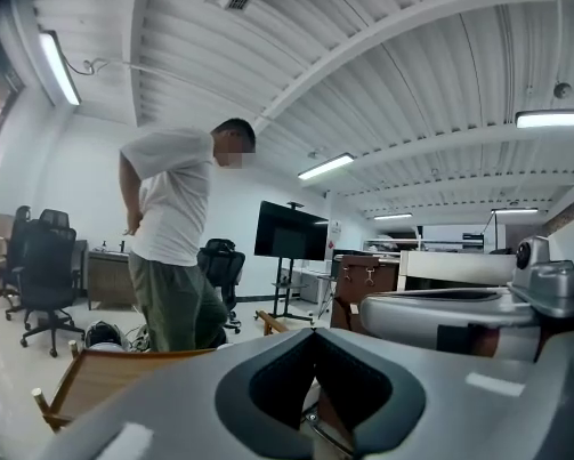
If I'm looking through this camera, how far away is pixel column 302, row 131 (feet)? No need to be exact. Digits only. 8
Who's closer to the camera, pixel column 404, row 186 or pixel column 240, row 317? pixel column 240, row 317
which of pixel column 296, row 180 and pixel column 369, row 164 does the camera see from farther away pixel column 296, row 180
Pixel column 228, row 113 — depth (feet)? No need to be exact. Digits only. 7
